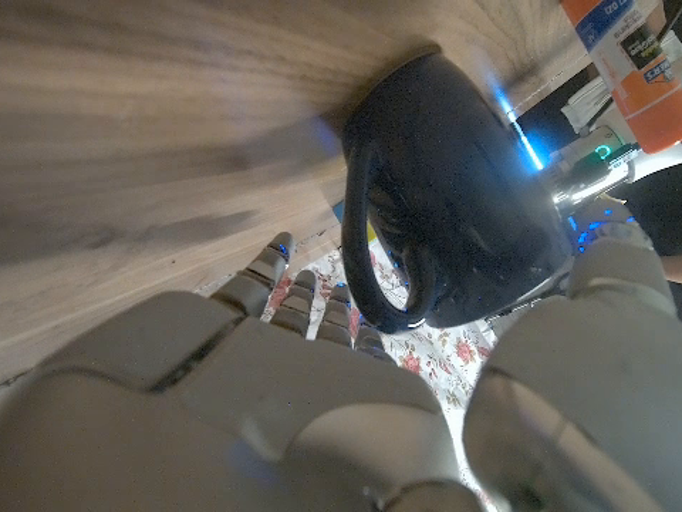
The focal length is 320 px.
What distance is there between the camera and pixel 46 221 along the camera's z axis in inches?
3.65

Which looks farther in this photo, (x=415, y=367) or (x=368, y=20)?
(x=415, y=367)

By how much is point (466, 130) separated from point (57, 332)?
0.21m

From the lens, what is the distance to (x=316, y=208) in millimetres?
270

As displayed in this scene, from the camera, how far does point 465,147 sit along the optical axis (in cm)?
11.5

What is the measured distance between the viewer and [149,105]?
0.255ft

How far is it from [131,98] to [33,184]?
0.03 meters

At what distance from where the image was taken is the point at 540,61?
294mm

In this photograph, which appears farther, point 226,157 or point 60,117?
point 226,157

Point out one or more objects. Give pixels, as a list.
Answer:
- handle (357, 235)

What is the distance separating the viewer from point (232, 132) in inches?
4.17

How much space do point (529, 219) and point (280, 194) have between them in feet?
0.42

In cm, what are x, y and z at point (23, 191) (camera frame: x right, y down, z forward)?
(-7.3, -1.4, 7.9)

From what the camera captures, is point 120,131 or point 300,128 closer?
point 120,131

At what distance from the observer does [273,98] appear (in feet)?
0.34

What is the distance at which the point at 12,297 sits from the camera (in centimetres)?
11.8

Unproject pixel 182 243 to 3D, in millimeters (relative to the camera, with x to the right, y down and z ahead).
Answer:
(-79, -5, 166)

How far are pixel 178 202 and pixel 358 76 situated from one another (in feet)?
0.27
